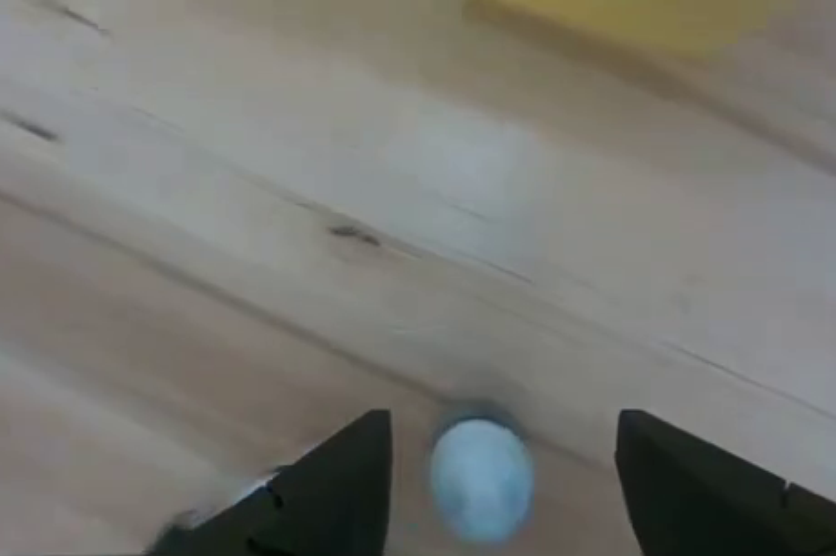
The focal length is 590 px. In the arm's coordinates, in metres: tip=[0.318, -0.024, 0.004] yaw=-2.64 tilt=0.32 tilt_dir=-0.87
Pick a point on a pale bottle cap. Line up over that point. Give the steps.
Pale bottle cap: pixel (478, 476)
Going straight down, the gripper lands at: (504, 424)
Error right in the picture ≈ -0.006 m
Error up in the picture ≈ -0.008 m
Picture right, in the arm's axes = (cos(yaw), sin(yaw)) = (cos(-2.64), sin(-2.64)) = (-0.877, -0.481)
Picture up, in the arm's axes = (-sin(yaw), cos(yaw)) = (0.481, -0.877)
Move = error right × picture right + error up × picture up = -0.006 × (-0.877, -0.481) + (-0.008) × (0.481, -0.877) = (0.001, 0.010) m
New position = tip + move = (0.318, -0.024) + (0.001, 0.010) = (0.319, -0.014) m
Length of the move = √(0.001² + 0.010²) = 0.010 m
Lined up before the move (within 0.02 m)? 0.010 < 0.02, so yes
